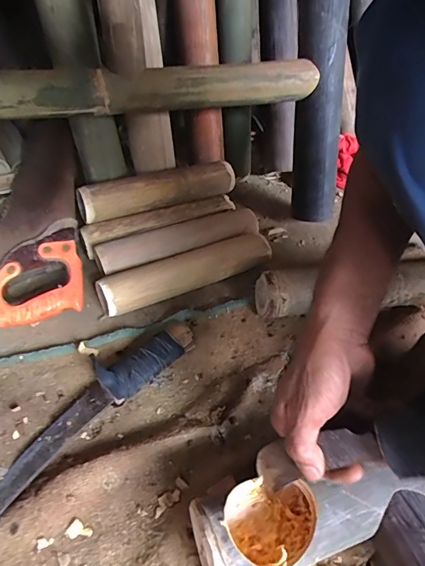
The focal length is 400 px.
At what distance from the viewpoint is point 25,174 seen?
65.2cm

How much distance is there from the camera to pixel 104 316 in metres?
0.563

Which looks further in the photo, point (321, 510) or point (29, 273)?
point (29, 273)

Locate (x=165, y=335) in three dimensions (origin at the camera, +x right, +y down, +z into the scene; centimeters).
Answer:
(-6.0, 6.6, 51.1)

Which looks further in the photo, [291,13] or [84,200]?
[291,13]

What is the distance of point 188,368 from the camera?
0.512 metres

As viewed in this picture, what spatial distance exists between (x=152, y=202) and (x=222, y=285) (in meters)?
0.177

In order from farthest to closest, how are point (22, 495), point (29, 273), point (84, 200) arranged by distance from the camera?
point (84, 200)
point (29, 273)
point (22, 495)

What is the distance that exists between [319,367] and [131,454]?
0.226 metres

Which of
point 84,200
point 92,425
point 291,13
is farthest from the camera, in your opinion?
point 291,13

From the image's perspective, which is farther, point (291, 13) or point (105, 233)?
point (291, 13)

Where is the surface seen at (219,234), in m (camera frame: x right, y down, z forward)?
(0.012, -0.077, 0.636)

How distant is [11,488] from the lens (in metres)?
0.392

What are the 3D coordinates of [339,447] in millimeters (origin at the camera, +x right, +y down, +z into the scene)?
(100, 130, 319)

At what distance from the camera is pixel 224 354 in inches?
20.84

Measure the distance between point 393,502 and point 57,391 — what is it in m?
0.368

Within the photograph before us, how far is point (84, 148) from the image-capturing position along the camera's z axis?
0.664 m

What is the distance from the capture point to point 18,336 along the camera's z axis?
20.86 inches

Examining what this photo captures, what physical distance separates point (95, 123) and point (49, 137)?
9.2 cm

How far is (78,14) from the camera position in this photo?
0.630 meters

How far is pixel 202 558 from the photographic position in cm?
36.0

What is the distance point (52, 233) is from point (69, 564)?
1.325 ft

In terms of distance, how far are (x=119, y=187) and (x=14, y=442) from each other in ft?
1.234
